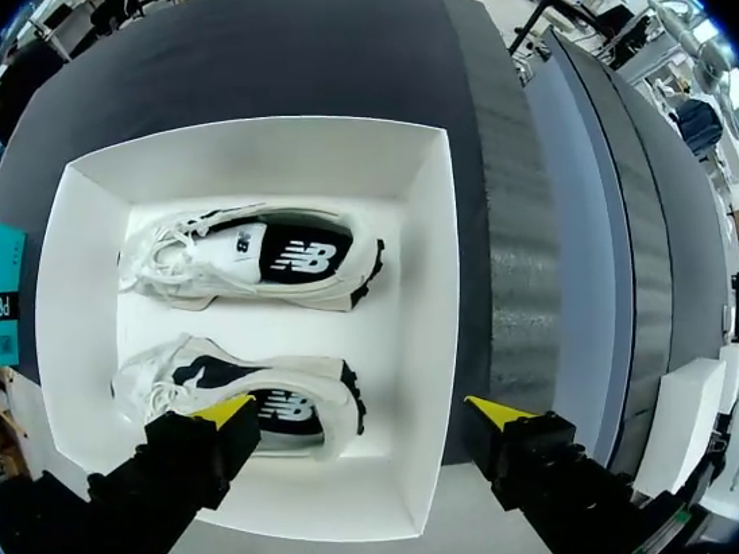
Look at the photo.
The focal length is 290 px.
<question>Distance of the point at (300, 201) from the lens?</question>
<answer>Estimated at 0.310 m.</answer>
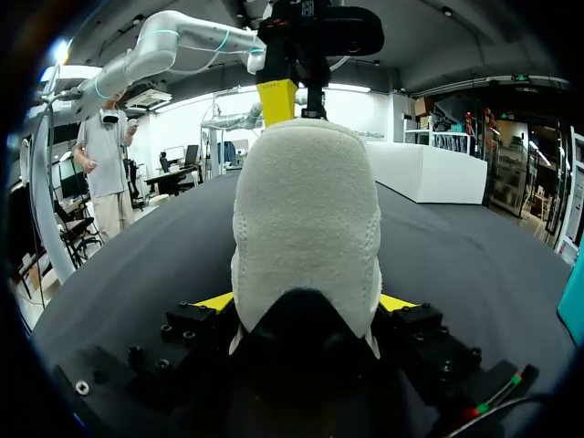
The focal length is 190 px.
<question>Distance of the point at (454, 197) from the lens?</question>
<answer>Estimated at 0.405 m.</answer>
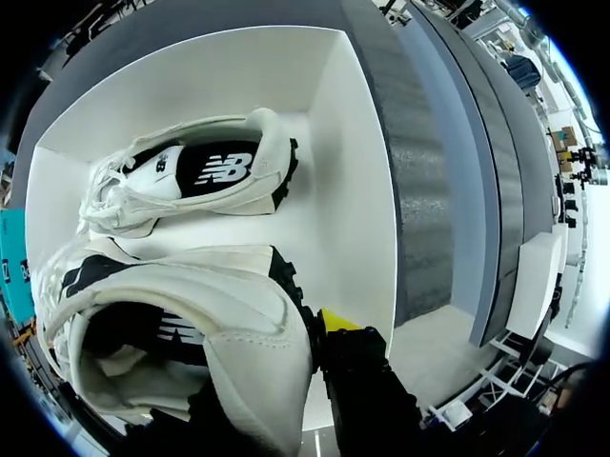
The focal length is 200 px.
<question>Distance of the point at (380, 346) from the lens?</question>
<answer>Estimated at 0.074 m.</answer>
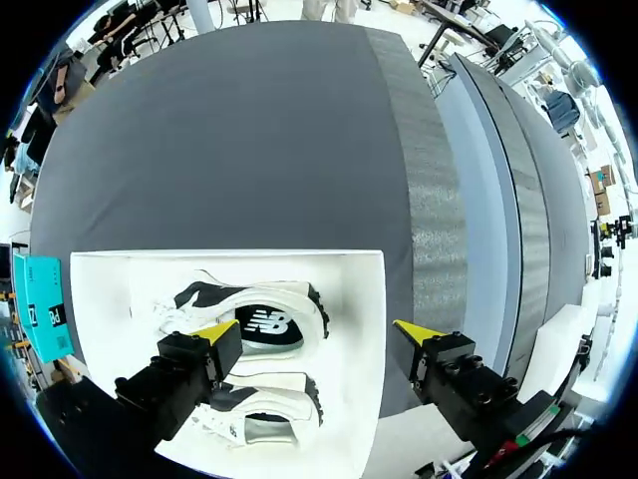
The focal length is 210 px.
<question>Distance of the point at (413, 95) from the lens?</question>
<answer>Estimated at 0.337 m.</answer>
